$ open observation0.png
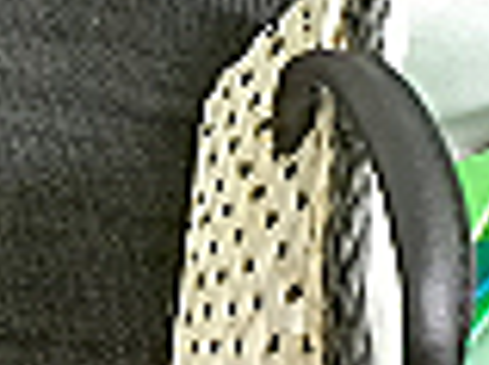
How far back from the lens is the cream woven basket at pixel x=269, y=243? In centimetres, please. The cream woven basket at pixel x=269, y=243 sits 19.4 centimeters from the camera.
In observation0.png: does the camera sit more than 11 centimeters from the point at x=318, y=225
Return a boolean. true
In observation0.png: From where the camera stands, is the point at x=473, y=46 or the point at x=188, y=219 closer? Comparing how far the point at x=473, y=46 and the point at x=188, y=219 are from the camera, the nearer is the point at x=473, y=46.
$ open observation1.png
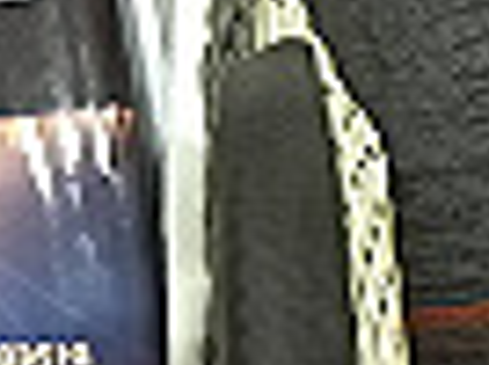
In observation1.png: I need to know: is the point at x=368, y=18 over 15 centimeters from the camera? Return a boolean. true
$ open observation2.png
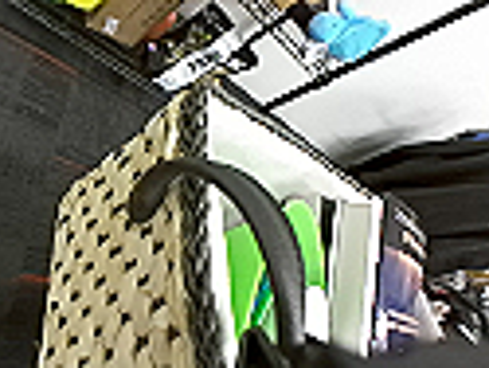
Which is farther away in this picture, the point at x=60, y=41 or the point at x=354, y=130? Seen from the camera, of the point at x=60, y=41 and the point at x=354, y=130 the further one is the point at x=354, y=130.
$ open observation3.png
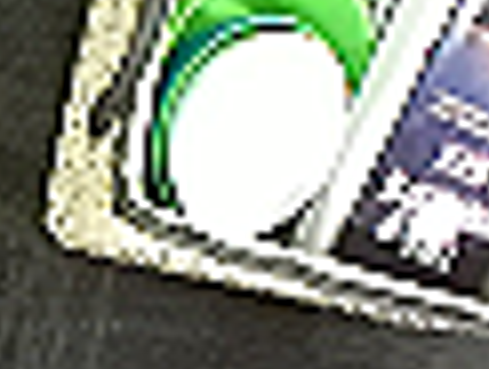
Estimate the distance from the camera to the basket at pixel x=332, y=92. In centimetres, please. From where the picture was taken, the basket at pixel x=332, y=92 is about 52.4 centimeters away.
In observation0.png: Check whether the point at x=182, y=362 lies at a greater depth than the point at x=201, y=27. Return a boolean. false
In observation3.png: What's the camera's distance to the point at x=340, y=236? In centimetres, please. The point at x=340, y=236 has a depth from the camera of 55.2 centimeters.
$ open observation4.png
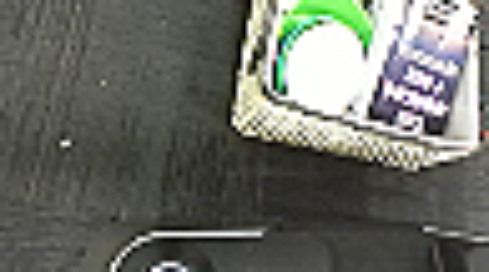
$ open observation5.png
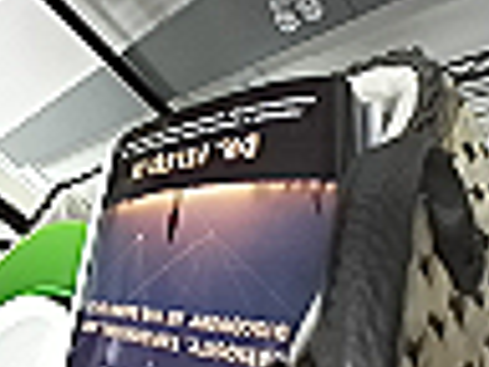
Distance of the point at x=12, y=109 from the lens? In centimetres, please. The depth of the point at x=12, y=109 is 121.9 centimeters.
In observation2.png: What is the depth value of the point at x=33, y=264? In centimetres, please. The distance between the lens and the point at x=33, y=264 is 79.9 centimeters.
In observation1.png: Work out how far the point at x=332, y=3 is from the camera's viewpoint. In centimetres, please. Measured from the camera, the point at x=332, y=3 is 37.0 centimeters away.
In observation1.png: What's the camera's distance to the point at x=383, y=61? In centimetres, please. The camera is separated from the point at x=383, y=61 by 35.4 centimeters.
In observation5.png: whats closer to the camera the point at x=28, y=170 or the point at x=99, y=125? Of the point at x=28, y=170 and the point at x=99, y=125, the one in front from the camera's view is the point at x=99, y=125.
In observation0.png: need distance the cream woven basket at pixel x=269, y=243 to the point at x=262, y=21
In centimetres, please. Taking depth into account, the cream woven basket at pixel x=269, y=243 and the point at x=262, y=21 are 21.8 centimeters apart.
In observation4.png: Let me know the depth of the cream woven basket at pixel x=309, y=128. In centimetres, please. The camera's distance to the cream woven basket at pixel x=309, y=128 comes out to 69.5 centimeters.
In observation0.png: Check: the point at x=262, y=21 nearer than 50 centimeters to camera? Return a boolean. true
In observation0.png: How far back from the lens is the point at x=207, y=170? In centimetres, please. As far as I can tell, the point at x=207, y=170 is 29.1 centimeters from the camera.
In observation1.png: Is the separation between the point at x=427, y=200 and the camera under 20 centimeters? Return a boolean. false
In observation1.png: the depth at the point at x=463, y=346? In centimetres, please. The point at x=463, y=346 has a depth from the camera of 31.8 centimeters.
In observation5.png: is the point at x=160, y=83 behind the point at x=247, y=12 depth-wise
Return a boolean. true
